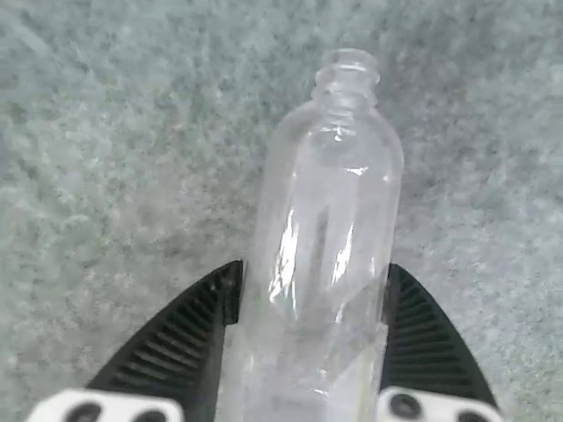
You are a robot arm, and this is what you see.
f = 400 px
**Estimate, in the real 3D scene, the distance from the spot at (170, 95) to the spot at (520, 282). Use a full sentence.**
Going straight from the spot at (170, 95) to the spot at (520, 282) covers 16.0 centimeters.

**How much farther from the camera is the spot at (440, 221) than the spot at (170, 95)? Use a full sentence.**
Taking the spot at (170, 95) as the reference, the spot at (440, 221) is farther away by 2.4 centimeters.

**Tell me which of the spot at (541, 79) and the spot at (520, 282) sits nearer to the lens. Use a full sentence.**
Between the spot at (541, 79) and the spot at (520, 282), the lens is nearest to the spot at (541, 79).

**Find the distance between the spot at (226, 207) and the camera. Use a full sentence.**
In this image, the depth of the spot at (226, 207) is roughly 14.9 centimeters.

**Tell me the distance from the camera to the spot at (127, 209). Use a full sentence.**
The z-distance from the camera to the spot at (127, 209) is 14.5 centimeters.

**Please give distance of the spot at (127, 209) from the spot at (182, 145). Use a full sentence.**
Measured in 3D, the distance from the spot at (127, 209) to the spot at (182, 145) is 3.2 centimeters.

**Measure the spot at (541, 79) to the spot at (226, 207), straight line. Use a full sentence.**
The 3D distance between the spot at (541, 79) and the spot at (226, 207) comes to 12.5 centimeters.

